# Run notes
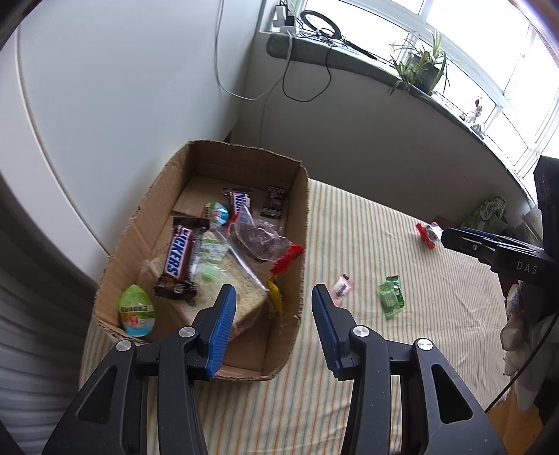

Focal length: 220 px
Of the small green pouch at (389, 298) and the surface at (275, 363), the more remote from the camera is the small green pouch at (389, 298).
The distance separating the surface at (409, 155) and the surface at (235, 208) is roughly 69.4 centimeters.
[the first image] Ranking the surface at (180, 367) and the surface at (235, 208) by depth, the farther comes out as the surface at (235, 208).
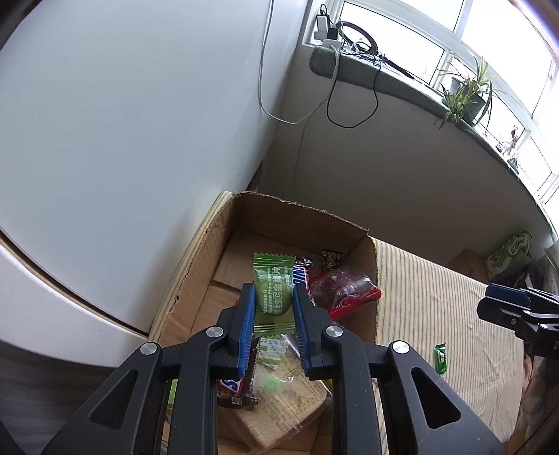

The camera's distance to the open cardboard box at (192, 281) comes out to 18.2 centimeters.
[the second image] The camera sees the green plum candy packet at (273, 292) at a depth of 11.2 centimeters.
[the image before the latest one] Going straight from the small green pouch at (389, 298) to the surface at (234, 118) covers 63.2 centimeters.
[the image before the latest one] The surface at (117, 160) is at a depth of 17.9 centimeters.
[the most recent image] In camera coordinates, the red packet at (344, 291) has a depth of 18.8 centimeters.
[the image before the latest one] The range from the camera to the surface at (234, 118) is 61.7 centimeters.
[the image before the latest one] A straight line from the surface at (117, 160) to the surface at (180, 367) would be 22.2 centimeters long.
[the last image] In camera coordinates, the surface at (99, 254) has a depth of 10.4 centimeters.
